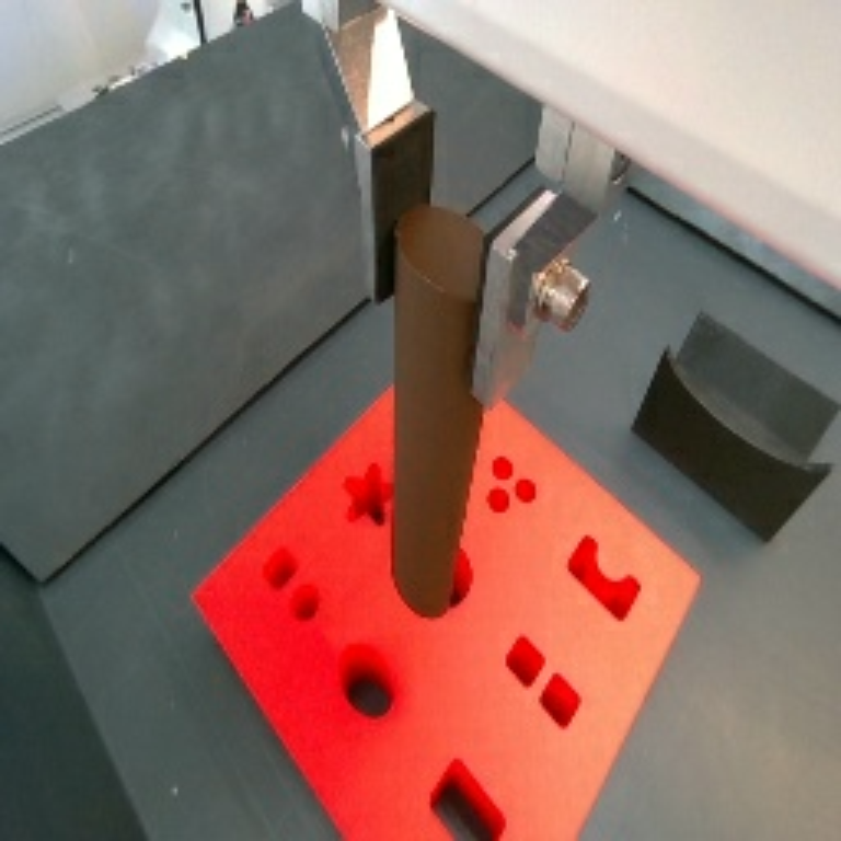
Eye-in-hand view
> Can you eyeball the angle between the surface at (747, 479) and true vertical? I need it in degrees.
0 deg
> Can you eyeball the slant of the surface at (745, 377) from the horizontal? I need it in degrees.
52 deg
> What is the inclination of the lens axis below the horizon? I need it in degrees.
52 deg
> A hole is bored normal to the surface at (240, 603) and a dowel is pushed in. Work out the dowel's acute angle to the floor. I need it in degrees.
89 deg
